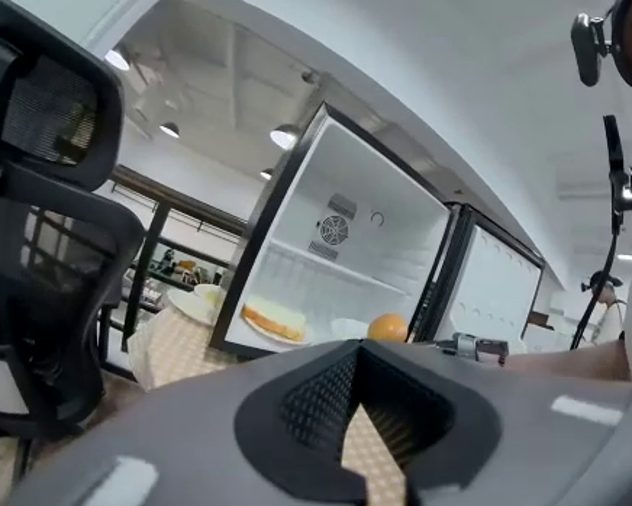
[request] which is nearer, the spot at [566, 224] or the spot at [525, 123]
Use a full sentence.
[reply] Looking at the spot at [566, 224] and the spot at [525, 123], the camera sits closer to the spot at [525, 123].
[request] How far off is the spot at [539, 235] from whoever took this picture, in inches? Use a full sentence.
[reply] Seen from the camera, the spot at [539, 235] lies at a depth of 87.4 in.
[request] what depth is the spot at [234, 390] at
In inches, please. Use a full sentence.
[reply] The picture puts the spot at [234, 390] at a depth of 2.6 in.
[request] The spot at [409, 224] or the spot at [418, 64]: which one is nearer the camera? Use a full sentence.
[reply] Looking at the spot at [409, 224] and the spot at [418, 64], the camera sits closer to the spot at [409, 224].
